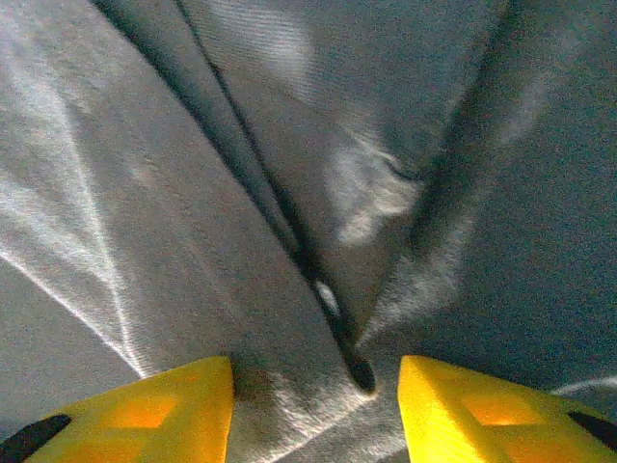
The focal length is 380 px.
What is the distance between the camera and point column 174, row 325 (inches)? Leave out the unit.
4.0
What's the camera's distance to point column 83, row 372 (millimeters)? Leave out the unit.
155
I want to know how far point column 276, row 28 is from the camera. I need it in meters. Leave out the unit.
0.079
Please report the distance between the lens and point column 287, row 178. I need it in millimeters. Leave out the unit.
89
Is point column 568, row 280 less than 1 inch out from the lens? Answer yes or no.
No.
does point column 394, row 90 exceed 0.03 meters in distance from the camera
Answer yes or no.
Yes.
